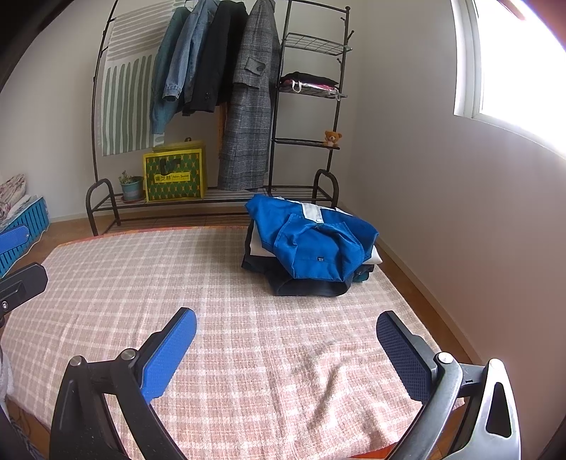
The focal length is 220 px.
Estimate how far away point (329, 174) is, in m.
1.230
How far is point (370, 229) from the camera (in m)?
0.513
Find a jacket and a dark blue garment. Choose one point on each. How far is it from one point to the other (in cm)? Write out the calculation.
Jacket: at (215, 72), depth ≈ 64.9 cm
Dark blue garment: at (327, 245), depth ≈ 47.1 cm
Offset in the image plane ≈ 80.8 cm
Depth offset = 64.9 − 47.1 = 17.8 cm
Distance = √(offset in the image plane² + depth offset²) = √(80.8² + 17.8²) = 82.7 cm
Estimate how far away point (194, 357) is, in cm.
30.4
